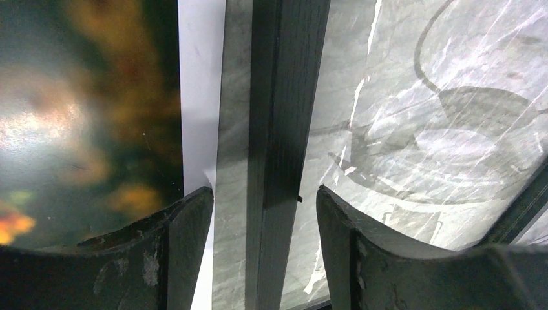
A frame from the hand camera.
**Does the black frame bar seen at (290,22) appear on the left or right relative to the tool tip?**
Right.

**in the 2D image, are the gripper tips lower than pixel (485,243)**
No.

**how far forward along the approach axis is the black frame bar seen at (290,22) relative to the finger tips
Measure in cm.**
About 1.2 centimetres.

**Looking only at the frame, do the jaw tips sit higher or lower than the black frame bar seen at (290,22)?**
Lower.

